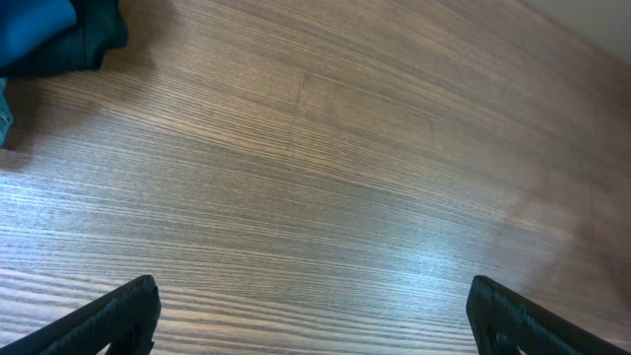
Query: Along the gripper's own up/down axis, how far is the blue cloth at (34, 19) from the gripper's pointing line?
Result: Around 74mm up, I think.
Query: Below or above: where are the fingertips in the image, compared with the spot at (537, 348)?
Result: In the image, the fingertips are above the spot at (537, 348).
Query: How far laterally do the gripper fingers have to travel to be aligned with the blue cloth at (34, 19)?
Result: For the blue cloth at (34, 19): 161mm left.
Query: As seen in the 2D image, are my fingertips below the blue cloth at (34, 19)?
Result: Yes.
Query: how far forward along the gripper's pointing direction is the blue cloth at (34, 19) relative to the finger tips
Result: About 133mm along the axis.
